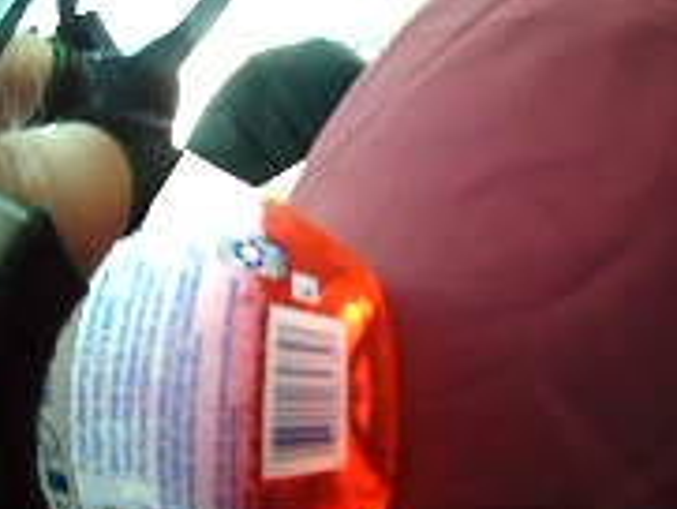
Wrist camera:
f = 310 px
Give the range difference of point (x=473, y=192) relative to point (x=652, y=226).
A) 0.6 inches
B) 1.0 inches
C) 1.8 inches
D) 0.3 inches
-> C)
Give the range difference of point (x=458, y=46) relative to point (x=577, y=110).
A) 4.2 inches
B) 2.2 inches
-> B)
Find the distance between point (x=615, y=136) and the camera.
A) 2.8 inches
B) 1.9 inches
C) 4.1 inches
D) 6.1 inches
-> B)
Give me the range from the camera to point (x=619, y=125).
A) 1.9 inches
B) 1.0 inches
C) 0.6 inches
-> A)
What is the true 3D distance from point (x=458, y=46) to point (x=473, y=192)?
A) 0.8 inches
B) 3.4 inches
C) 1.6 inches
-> B)
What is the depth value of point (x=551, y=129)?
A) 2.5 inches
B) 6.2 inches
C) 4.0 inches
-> A)
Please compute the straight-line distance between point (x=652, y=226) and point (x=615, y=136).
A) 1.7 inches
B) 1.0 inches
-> B)
